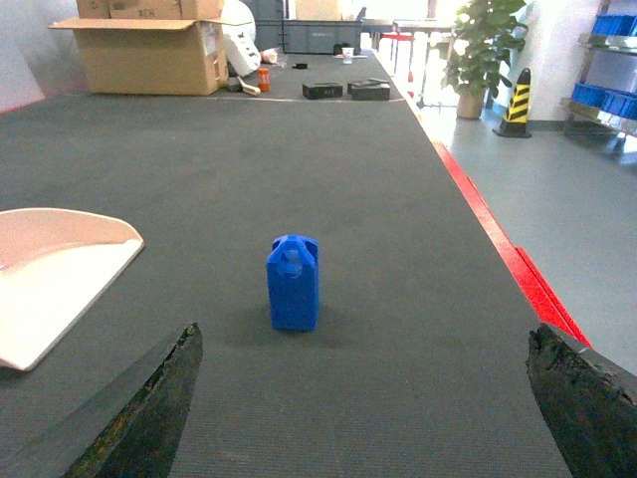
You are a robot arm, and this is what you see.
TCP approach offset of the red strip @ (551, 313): 25.9 cm
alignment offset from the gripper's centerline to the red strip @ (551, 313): right 23.7 cm, down 20.8 cm
